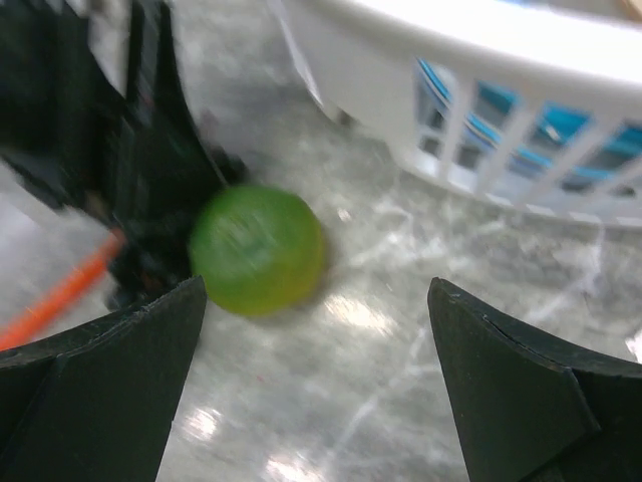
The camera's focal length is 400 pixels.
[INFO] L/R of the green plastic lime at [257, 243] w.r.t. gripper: left
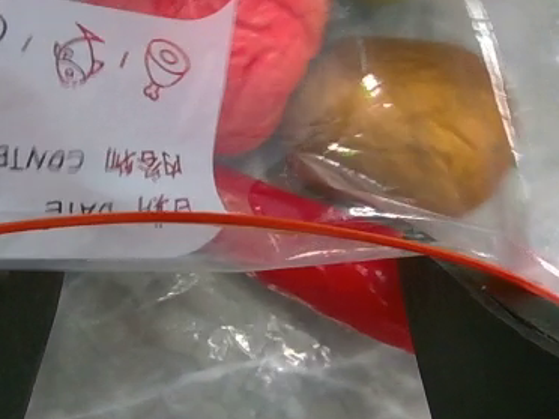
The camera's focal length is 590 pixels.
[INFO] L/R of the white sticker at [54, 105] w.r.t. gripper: left
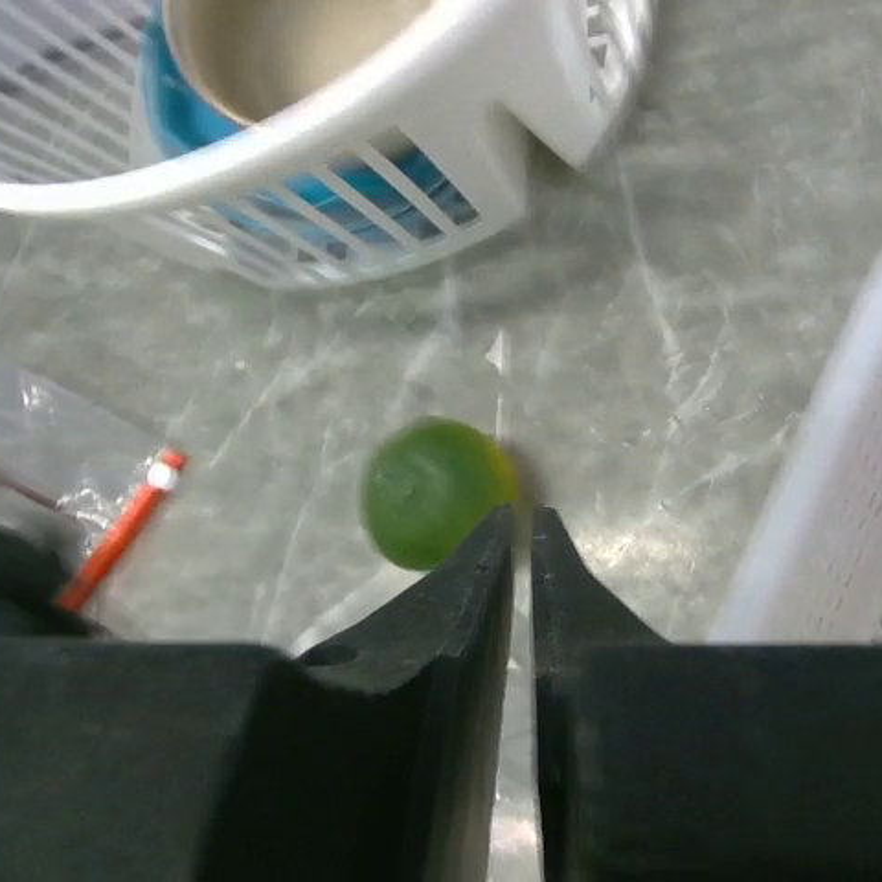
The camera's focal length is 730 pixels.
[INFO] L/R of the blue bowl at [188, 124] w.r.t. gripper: left
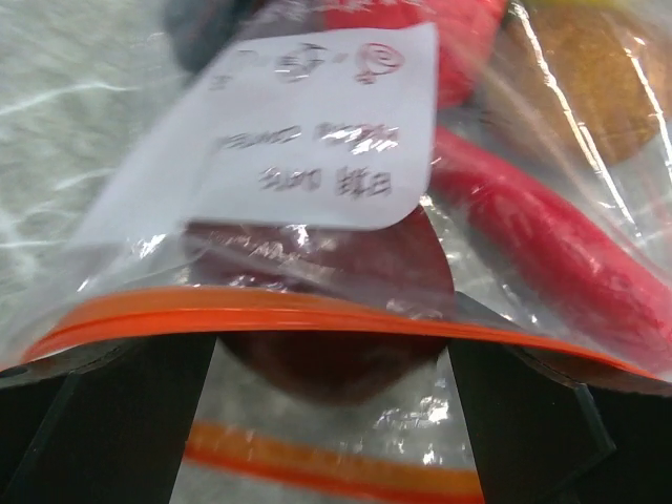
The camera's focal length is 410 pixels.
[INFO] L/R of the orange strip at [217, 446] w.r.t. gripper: left
